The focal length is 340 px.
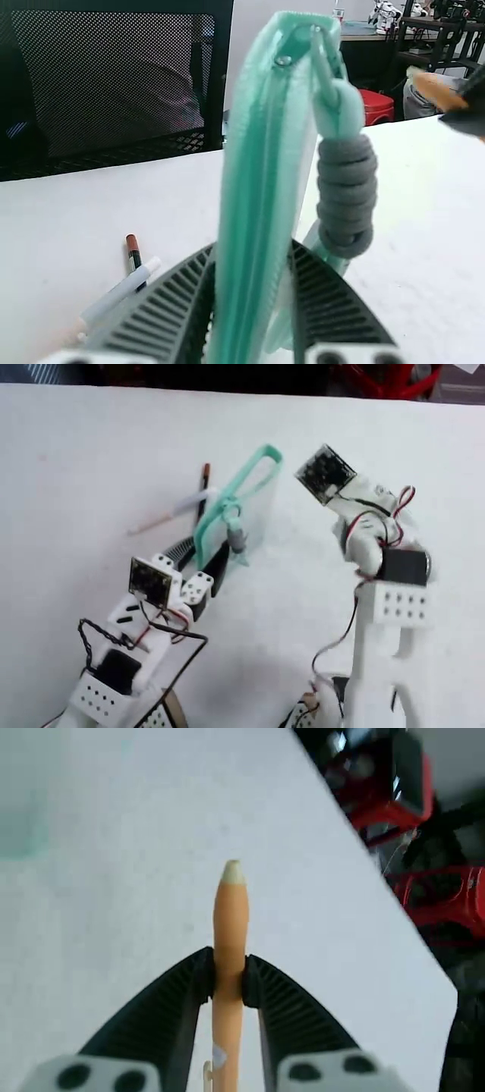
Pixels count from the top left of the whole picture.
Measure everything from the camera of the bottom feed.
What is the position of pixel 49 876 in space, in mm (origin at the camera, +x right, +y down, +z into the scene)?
(-134, -20, 245)

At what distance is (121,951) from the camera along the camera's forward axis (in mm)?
267

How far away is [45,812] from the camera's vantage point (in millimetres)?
248

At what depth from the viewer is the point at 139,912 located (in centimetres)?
27.5

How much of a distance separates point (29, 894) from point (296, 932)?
0.245 m

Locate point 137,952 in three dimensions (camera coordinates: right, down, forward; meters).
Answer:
(-0.079, 0.038, 0.272)

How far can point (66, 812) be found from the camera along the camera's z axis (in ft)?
0.838

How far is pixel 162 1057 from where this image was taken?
8.1 centimetres

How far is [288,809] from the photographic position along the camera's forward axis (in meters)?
0.379

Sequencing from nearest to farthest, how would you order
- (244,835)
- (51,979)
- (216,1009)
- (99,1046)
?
(99,1046)
(216,1009)
(51,979)
(244,835)

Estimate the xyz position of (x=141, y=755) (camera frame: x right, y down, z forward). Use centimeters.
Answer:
(-8.1, -12.5, 29.1)

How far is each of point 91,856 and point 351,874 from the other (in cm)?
30.7

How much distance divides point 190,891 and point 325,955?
0.184m

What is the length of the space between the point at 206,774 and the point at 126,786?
0.079 meters

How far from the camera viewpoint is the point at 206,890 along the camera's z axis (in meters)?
0.309

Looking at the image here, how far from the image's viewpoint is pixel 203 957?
4.99 inches

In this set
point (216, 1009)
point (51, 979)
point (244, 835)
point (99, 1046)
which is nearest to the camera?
point (99, 1046)

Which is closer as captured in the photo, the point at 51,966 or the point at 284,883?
the point at 51,966

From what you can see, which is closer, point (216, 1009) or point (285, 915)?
point (216, 1009)

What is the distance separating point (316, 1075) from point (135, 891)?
0.747ft

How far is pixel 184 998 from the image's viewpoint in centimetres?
10.3

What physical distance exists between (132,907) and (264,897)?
13.4 cm
